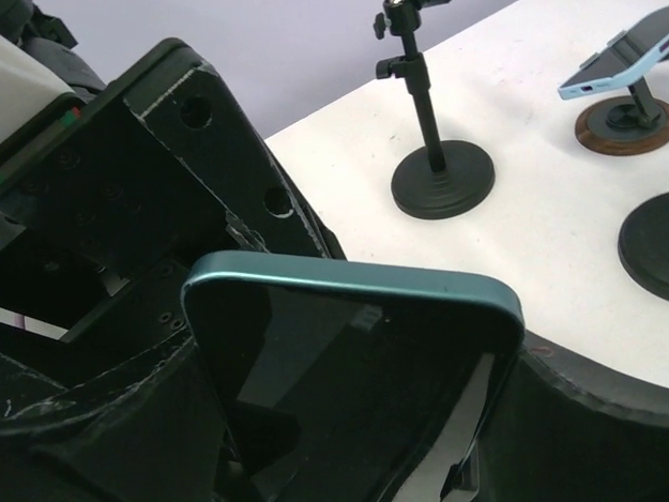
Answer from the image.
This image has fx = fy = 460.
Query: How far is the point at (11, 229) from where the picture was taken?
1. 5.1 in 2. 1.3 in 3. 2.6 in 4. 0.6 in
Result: 1
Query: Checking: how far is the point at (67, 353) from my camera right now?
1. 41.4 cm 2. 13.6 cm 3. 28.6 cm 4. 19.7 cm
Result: 2
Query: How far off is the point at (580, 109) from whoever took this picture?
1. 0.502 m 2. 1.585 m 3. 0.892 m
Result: 1
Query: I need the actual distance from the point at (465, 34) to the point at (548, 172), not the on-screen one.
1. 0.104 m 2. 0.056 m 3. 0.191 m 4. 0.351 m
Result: 4
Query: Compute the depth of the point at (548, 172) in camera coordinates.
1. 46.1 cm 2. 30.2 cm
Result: 1
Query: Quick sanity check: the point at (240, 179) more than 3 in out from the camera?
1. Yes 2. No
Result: 1
